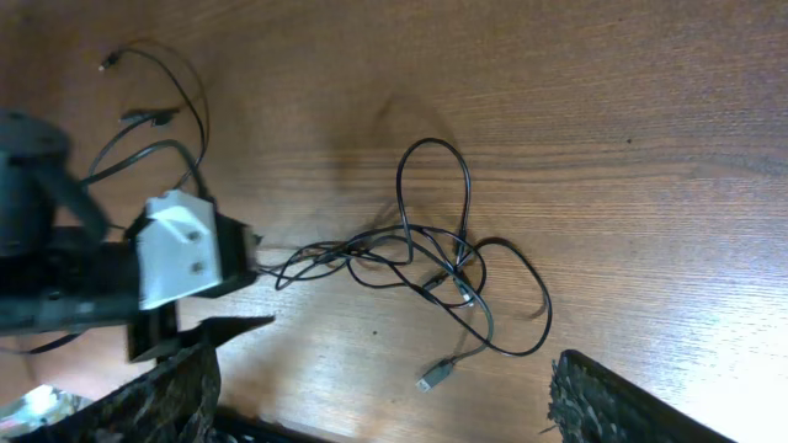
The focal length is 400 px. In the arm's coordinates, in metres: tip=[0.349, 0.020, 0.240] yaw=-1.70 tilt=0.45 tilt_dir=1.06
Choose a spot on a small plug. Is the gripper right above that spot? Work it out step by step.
Small plug: at (441, 369)
Spot straight below the gripper: (523, 191)
Gap right in the picture ≈ -0.059 m
Gap up in the picture ≈ -0.179 m
Picture right, in the arm's axes = (cos(yaw), sin(yaw)) = (cos(-1.70), sin(-1.70)) = (-0.129, -0.992)
Picture up, in the arm's axes = (-sin(yaw), cos(yaw)) = (0.992, -0.129)
Move = gap right · picture right + gap up · picture up = -0.059 · (-0.129, -0.992) + (-0.179) · (0.992, -0.129) = (-0.170, 0.082) m
New position = tip + move = (0.349, 0.020) + (-0.170, 0.082) = (0.179, 0.102) m
Distance to move = √((-0.170)² + 0.082²) = 0.189 m
Lined up (within 0.02 m)? 0.189 ≥ 0.02, so no
